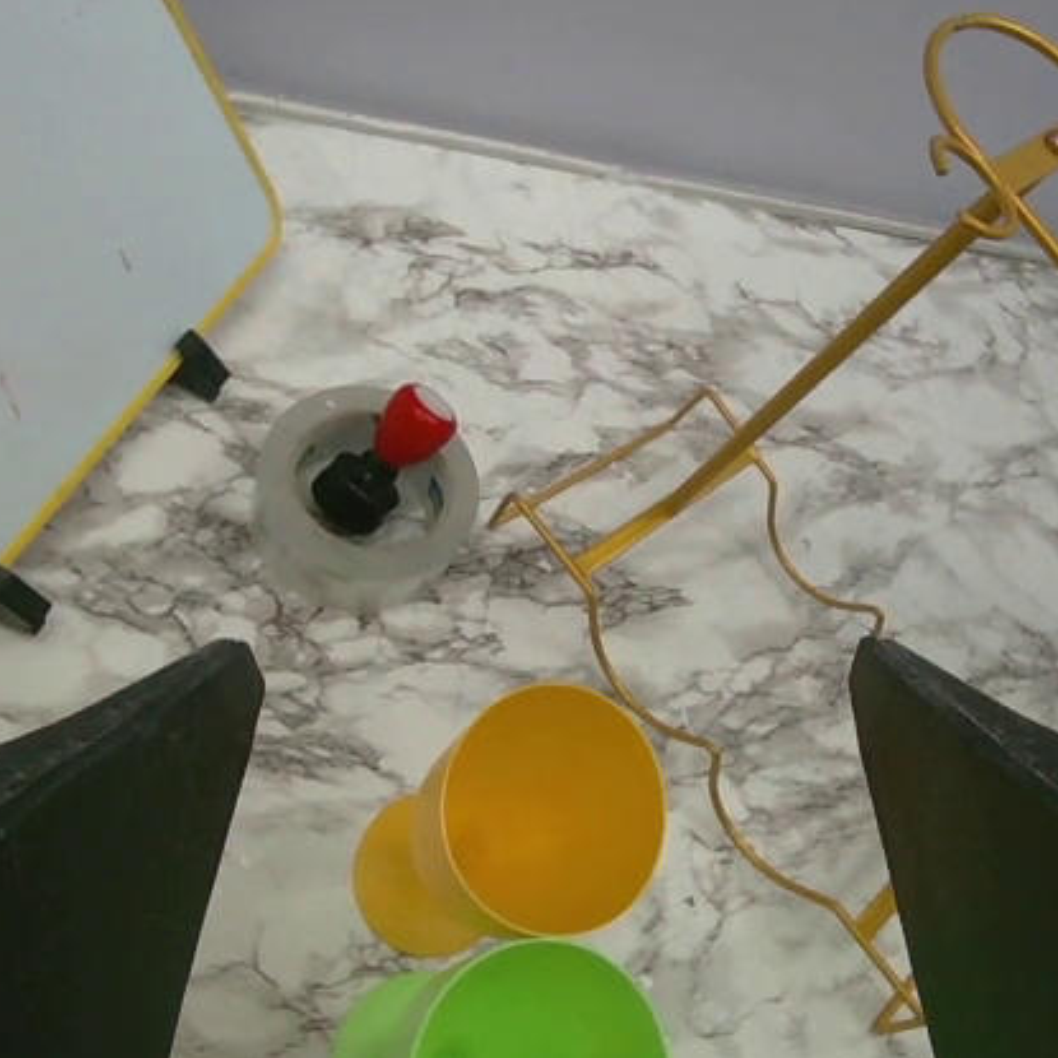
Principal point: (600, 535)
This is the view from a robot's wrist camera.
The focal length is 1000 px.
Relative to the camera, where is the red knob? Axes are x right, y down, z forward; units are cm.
(-8.7, -5.5, 48.3)
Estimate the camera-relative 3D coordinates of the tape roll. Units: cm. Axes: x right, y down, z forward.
(-10.7, 1.8, 48.4)
